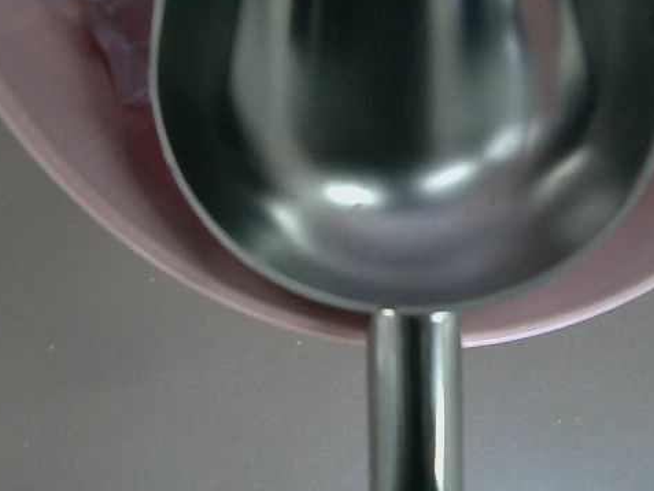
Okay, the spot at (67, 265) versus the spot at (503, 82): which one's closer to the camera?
spot at (503, 82)
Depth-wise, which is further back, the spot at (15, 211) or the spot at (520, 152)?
spot at (15, 211)
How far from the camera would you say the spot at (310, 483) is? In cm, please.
25.5
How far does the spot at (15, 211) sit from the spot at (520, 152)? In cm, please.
16.0
